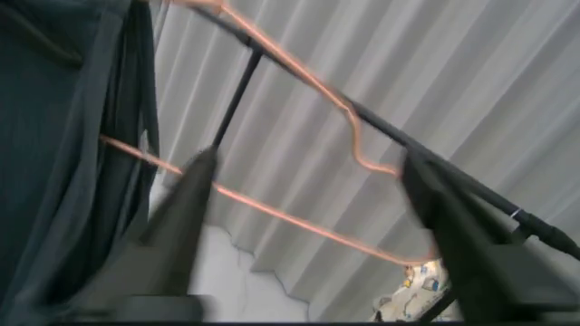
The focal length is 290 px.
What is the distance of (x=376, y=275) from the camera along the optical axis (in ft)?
4.186

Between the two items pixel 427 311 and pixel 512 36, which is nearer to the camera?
pixel 427 311

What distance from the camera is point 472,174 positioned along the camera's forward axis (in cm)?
103.0

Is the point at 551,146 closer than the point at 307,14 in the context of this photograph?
Yes

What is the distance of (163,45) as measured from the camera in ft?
5.282

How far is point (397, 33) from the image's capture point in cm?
104.3

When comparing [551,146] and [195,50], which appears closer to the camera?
[551,146]

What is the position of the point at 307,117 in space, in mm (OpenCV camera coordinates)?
(88, -203, 1319)

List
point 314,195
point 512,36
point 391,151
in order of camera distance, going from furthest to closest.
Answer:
point 314,195
point 391,151
point 512,36

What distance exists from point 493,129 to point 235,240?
1.321 metres

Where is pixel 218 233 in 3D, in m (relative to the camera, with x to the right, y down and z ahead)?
(-0.403, 0.413, 1.699)

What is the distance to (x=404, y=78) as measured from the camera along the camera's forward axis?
108.0 centimetres

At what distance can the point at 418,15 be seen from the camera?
3.286ft

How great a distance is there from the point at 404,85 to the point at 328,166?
45.7 cm

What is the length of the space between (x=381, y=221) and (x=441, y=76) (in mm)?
607

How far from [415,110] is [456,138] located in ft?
0.555

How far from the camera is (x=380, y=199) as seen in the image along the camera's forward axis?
122.7 cm

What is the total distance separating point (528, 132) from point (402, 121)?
15.24 inches

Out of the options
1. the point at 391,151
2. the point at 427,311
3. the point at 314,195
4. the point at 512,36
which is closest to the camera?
the point at 427,311

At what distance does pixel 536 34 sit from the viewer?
864 millimetres

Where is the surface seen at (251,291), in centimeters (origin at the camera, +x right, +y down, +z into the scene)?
(-18.5, 64.9, 146.3)

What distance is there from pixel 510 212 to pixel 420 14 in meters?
0.760

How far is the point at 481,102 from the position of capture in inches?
38.02
